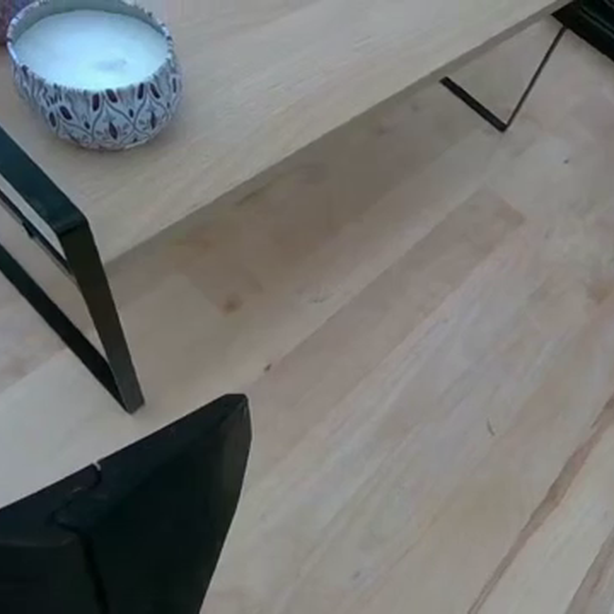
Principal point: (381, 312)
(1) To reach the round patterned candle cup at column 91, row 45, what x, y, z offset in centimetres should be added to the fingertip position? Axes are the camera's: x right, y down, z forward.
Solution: (-12.8, -12.8, 11.3)
